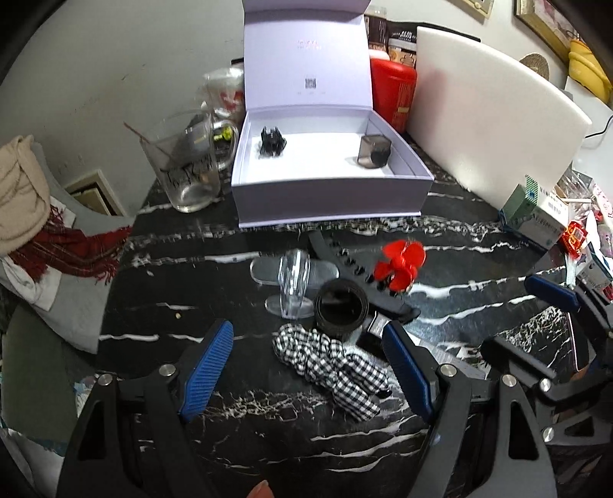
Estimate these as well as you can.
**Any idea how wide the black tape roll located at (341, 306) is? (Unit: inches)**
1.6 in

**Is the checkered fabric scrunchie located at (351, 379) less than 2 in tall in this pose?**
yep

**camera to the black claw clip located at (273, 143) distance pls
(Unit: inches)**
12.9 in

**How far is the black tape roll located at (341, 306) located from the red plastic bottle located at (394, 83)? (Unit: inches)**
15.6 in

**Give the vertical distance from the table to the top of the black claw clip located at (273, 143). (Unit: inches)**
1.2 in

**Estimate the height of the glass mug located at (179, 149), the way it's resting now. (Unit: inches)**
4.4 in

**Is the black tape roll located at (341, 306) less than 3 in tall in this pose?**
yep

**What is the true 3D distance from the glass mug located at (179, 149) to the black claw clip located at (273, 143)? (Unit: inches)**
6.6 in

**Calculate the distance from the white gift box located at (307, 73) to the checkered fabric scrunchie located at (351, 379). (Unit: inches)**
17.3 in

